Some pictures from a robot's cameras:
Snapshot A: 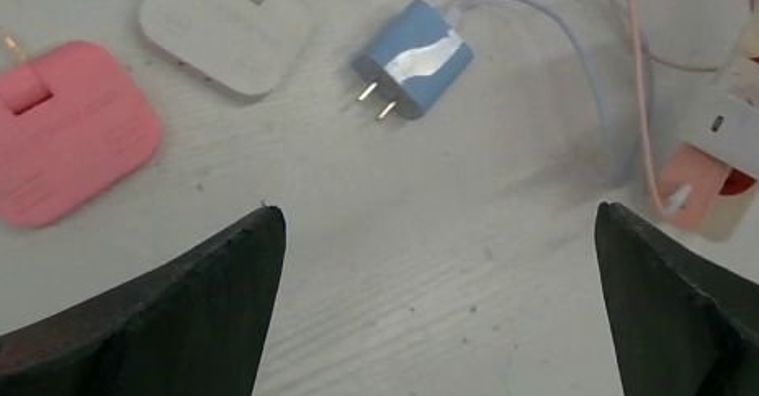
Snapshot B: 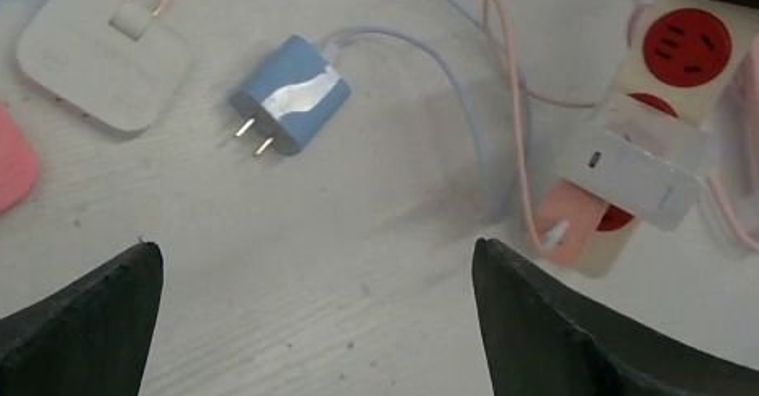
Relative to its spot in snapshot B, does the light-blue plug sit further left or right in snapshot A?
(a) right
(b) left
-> a
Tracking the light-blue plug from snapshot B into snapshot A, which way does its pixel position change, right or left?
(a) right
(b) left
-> a
